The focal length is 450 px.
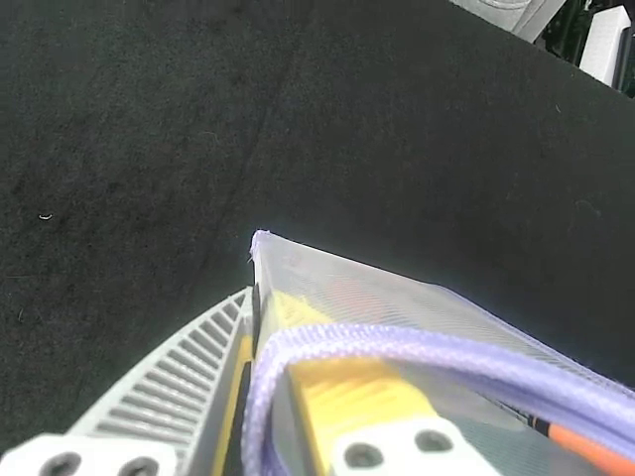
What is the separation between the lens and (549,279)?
0.250m

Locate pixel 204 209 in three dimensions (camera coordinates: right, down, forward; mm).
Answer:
(-53, -12, 232)

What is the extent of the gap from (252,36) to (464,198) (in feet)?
0.465

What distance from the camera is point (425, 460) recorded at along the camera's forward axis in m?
0.070

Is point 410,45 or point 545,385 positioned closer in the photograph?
point 545,385

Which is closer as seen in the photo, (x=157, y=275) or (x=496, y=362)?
(x=496, y=362)

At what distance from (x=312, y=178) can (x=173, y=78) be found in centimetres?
8.7

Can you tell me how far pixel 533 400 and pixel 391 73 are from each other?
0.187 m

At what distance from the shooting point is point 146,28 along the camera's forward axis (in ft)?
0.754

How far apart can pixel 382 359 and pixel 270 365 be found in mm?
23

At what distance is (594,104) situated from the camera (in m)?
0.253

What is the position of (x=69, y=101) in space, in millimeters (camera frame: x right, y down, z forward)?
(-118, -65, 226)

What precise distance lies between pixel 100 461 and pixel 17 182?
7.86 inches

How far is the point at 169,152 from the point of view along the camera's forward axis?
0.231m

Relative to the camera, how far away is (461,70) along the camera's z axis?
0.806ft

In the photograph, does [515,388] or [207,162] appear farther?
[207,162]

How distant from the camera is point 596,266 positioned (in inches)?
9.95

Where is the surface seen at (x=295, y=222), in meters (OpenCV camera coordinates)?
(-0.006, -0.005, 0.237)

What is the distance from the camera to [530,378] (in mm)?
100

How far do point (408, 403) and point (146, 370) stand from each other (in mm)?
51

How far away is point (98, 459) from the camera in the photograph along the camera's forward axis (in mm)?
69
